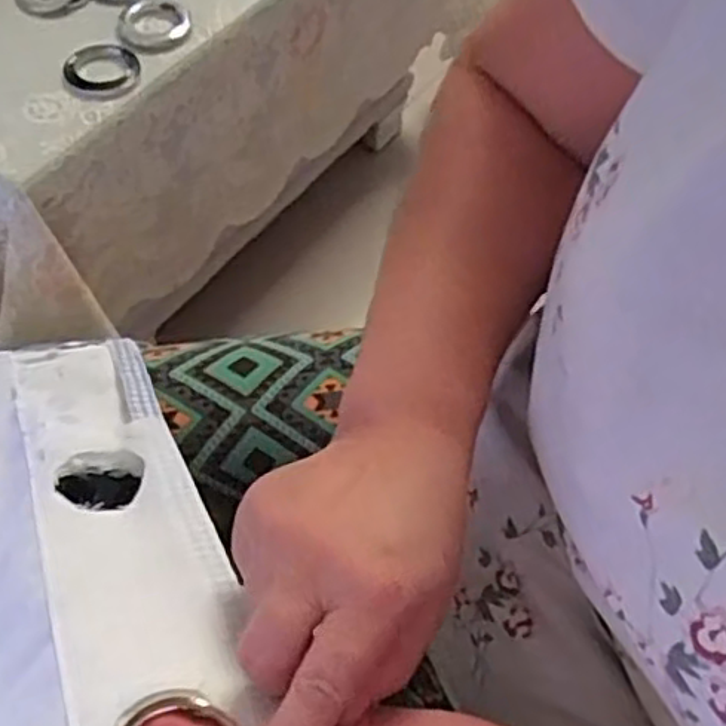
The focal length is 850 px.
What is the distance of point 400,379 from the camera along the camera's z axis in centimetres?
34.6

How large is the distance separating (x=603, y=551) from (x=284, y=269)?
95.2 cm

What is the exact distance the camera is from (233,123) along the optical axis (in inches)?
33.89

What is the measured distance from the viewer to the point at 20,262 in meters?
0.68

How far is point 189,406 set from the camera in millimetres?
496

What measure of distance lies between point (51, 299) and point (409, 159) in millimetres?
801

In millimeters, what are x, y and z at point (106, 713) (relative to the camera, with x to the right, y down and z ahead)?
(-90, 122, 283)

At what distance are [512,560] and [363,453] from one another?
98 millimetres

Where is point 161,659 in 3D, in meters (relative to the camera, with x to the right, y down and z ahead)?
(-0.076, 0.111, 0.306)

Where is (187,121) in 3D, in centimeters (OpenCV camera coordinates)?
(-16.5, -22.4, 79.0)

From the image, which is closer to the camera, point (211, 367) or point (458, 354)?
point (458, 354)

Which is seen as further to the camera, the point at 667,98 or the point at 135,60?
the point at 135,60

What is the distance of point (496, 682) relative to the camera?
14.96 inches

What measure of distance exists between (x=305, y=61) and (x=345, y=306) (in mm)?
497

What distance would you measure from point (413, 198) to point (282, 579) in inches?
7.13

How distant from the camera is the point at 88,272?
2.548 ft

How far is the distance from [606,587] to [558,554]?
0.324 feet

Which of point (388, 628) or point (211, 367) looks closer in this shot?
point (388, 628)

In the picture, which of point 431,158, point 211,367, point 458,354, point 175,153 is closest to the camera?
point 458,354

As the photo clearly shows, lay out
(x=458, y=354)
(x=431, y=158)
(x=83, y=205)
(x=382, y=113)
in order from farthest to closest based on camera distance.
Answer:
(x=382, y=113) > (x=83, y=205) > (x=431, y=158) > (x=458, y=354)

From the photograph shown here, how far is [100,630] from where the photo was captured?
32.2 cm

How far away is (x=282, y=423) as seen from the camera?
1.639 ft

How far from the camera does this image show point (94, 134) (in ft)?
2.23
